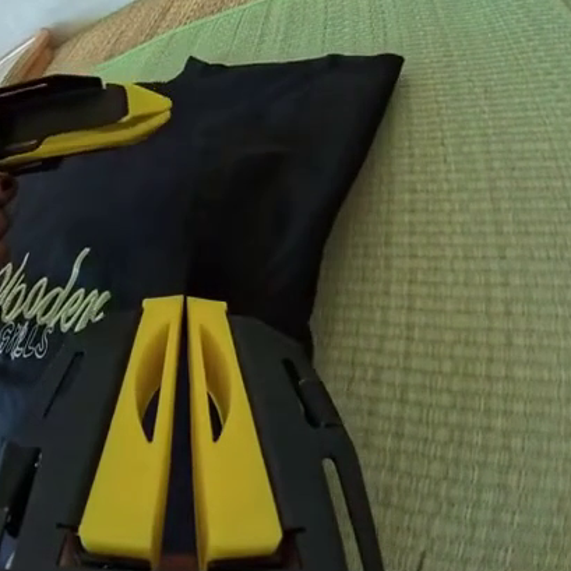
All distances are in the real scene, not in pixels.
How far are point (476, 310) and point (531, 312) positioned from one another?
0.03 m

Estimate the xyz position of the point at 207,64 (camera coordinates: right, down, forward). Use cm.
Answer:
(-7.4, -24.4, 39.2)

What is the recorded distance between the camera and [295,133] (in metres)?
0.29

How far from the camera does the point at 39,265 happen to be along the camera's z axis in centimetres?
34.2

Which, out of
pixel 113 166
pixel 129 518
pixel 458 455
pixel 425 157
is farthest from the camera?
pixel 113 166

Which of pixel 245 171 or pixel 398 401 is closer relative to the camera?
pixel 398 401

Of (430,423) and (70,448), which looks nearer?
(70,448)

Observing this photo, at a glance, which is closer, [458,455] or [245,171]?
[458,455]

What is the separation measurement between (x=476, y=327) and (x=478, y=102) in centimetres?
17.2

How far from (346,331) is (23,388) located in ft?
0.84

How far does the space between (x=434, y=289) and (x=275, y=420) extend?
153 mm

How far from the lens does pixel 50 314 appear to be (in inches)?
11.78

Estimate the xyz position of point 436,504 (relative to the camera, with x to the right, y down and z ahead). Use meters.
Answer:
(0.071, 0.092, 0.153)

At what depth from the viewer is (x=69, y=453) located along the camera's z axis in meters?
0.06

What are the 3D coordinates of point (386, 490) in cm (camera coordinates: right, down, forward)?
(4.9, 8.9, 16.2)

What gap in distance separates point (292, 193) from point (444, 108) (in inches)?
5.21

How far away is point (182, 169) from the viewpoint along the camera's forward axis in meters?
0.32

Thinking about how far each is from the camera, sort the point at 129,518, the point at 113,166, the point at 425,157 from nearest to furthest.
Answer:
1. the point at 129,518
2. the point at 425,157
3. the point at 113,166

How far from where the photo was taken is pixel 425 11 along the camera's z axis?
0.33 meters

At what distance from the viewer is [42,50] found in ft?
2.38

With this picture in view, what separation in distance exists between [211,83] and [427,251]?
0.937 feet

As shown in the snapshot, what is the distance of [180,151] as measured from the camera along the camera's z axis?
1.106ft

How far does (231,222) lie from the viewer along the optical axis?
0.881 ft
